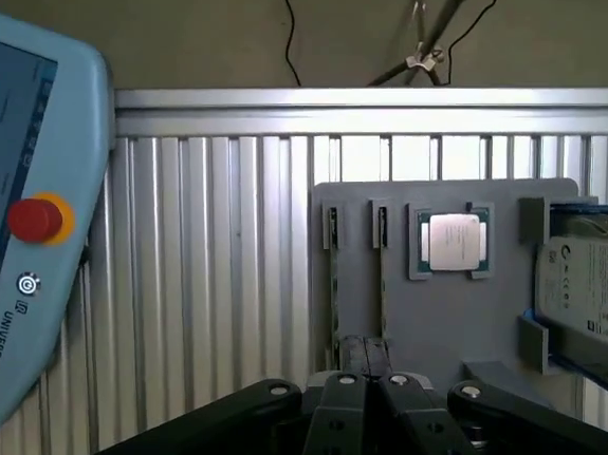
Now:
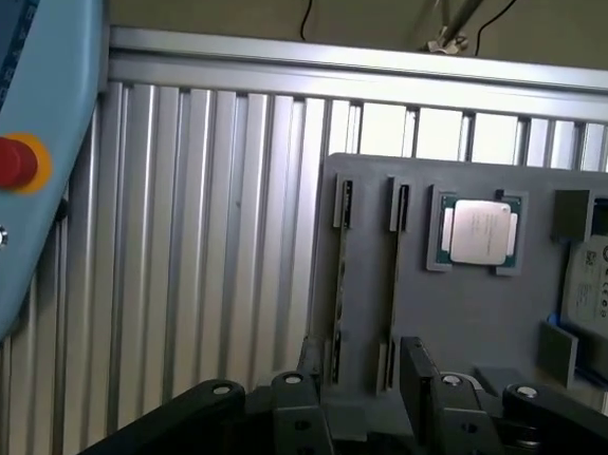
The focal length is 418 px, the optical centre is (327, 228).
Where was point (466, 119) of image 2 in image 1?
[435, 141]
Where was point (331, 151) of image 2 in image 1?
[316, 181]
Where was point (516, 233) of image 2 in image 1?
[486, 240]
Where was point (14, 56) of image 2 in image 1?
[35, 127]
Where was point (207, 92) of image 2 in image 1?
[203, 139]
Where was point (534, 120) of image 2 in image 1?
[494, 137]
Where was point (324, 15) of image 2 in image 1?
[306, 37]
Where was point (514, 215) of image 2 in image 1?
[483, 224]
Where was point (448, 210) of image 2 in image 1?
[424, 225]
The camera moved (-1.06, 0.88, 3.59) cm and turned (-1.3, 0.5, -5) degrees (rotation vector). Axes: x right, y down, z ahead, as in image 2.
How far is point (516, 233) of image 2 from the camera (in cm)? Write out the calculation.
Match in image 1: (486, 240)
Lens distortion: small
With the camera's turn undone = (486, 240) rotated by (1.3, -0.5, 5) degrees = (480, 244)
Disparity in x = 480 - 516 = -36 px
Pixels from centre = 480 - 327 = 153 px
Depth = (focal length * move right - pixels from centre * move ahead) / disparity = (418 * (-1.06) - 153 * 3.59) / (-36) = (-443.08 - 549.27) / (-36) = -992.35 / (-36) = 27.6 cm
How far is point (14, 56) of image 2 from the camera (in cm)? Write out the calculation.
Match in image 1: (35, 127)
Lens distortion: small
With the camera's turn undone = (35, 127) rotated by (1.3, -0.5, 5) degrees = (38, 91)
Disparity in y = 91 - 56 = 35 px
Pixels from centre = 91 - 228 = -137 px
Depth = (focal length * move down - pixels from centre * move ahead) / disparity = (418 * 0.88 - (-137) * 3.59) / 35 = (367.84 - (-491.83)) / 35 = 859.67 / 35 = 24.6 cm
